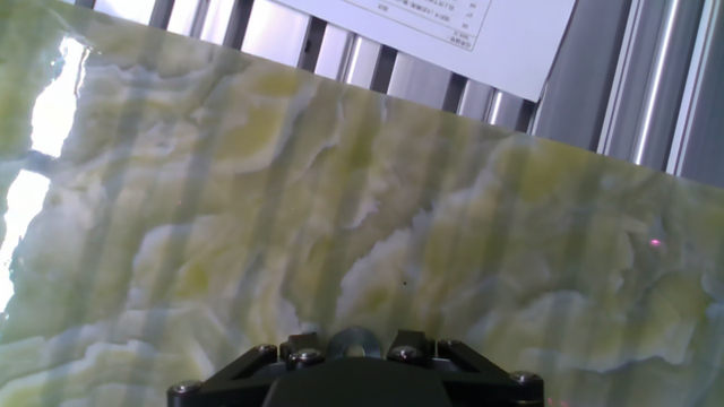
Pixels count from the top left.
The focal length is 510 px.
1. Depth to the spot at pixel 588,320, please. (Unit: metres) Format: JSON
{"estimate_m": 0.265}
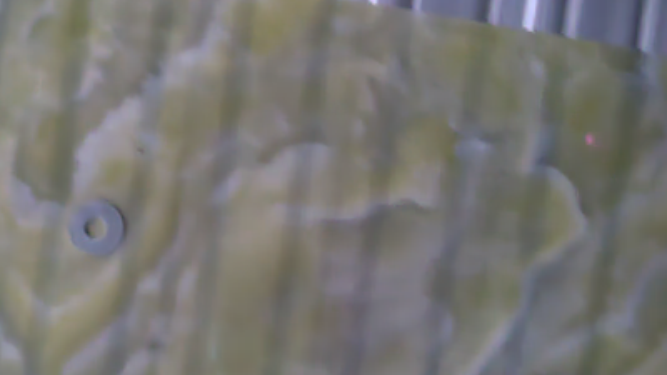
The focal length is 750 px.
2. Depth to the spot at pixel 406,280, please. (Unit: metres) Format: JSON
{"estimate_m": 0.382}
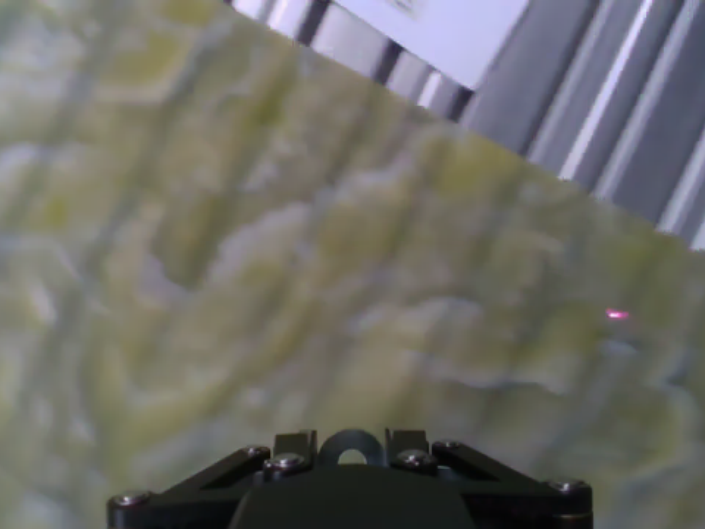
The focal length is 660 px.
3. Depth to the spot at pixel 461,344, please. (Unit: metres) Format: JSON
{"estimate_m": 0.320}
